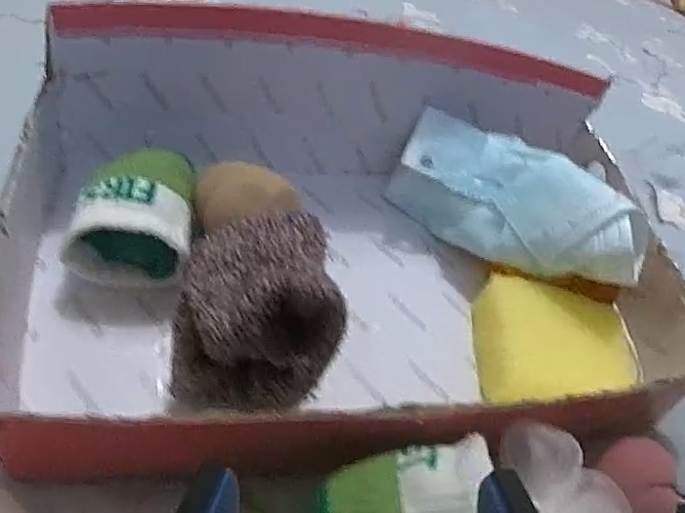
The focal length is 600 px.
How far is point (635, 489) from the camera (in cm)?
19.3
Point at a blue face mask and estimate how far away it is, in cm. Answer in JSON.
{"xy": [515, 210], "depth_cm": 25.7}
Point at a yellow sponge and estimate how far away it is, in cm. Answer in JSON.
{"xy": [549, 337], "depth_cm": 23.9}
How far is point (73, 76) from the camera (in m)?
0.227
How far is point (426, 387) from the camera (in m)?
0.236
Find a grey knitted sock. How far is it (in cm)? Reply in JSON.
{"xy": [261, 319], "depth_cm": 16.3}
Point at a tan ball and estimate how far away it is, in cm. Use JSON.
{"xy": [245, 192], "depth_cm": 22.8}
